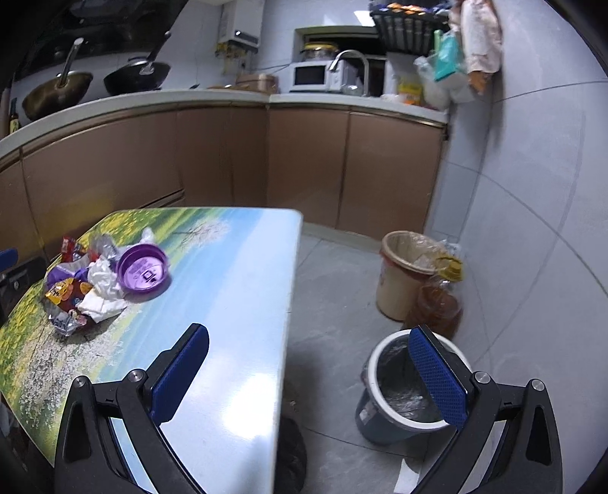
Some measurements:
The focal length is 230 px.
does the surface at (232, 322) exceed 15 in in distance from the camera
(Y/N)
N
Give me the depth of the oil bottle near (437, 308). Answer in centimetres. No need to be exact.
The depth is 62 cm.
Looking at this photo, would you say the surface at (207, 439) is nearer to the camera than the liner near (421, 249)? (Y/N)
Y
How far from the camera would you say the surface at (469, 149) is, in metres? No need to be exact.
About 0.66 m from the camera.
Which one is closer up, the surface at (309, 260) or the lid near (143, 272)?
The lid near (143, 272) is closest.
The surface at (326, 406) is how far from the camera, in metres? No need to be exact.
The surface at (326, 406) sits about 0.57 m away.
